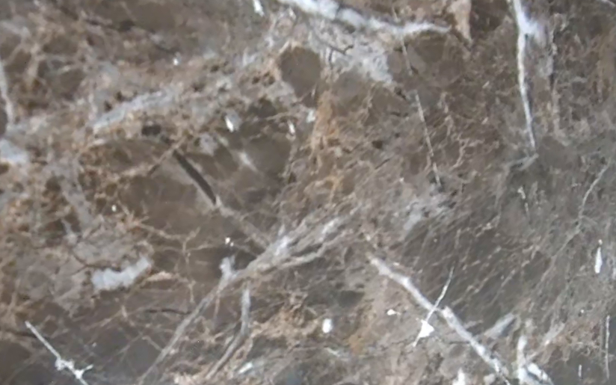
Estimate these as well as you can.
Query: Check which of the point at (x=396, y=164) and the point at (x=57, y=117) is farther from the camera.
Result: the point at (x=396, y=164)
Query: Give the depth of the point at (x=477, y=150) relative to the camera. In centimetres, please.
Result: 22 cm
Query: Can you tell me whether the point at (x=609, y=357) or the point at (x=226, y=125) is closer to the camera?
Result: the point at (x=226, y=125)
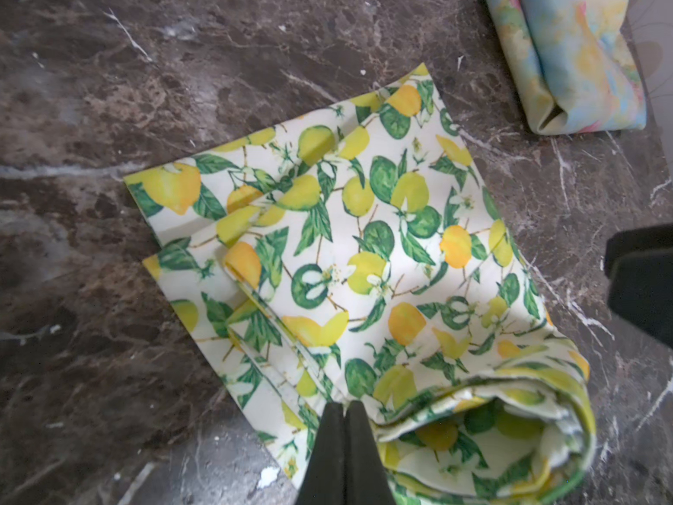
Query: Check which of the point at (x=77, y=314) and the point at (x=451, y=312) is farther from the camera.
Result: the point at (x=451, y=312)
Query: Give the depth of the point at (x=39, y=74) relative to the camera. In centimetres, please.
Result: 12 cm
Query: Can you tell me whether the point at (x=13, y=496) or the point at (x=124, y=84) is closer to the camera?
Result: the point at (x=13, y=496)
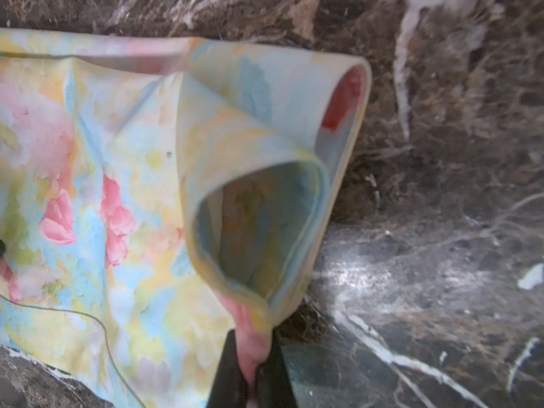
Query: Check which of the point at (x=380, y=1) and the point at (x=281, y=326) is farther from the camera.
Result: the point at (x=281, y=326)
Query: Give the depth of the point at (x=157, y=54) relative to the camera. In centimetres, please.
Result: 12 cm
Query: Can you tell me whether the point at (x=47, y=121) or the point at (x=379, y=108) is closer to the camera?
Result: the point at (x=379, y=108)
